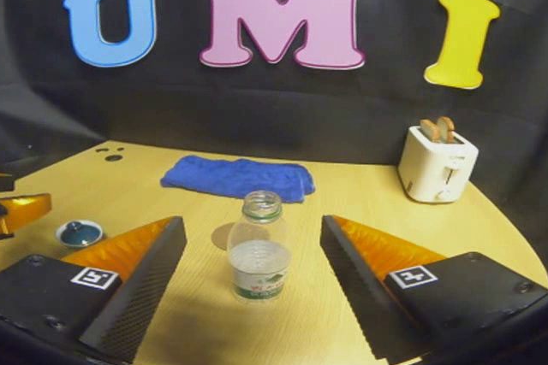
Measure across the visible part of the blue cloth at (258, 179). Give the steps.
True size ~ 35.6 cm
Endpoints: (168, 171), (313, 185)
Size in pixels = sqrt((313 - 168)**2 + (185 - 171)**2) = 146 px
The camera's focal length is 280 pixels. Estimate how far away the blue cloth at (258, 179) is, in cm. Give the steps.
Distance = focal length * true size / size in pixels = 280 * 35.6 / 146 = 68.3 cm
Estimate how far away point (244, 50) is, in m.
0.642
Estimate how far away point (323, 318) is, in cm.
28.1
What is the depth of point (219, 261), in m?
0.405
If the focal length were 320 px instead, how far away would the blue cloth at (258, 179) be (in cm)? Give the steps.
Distance = focal length * true size / size in pixels = 320 * 35.6 / 146 = 78.0 cm
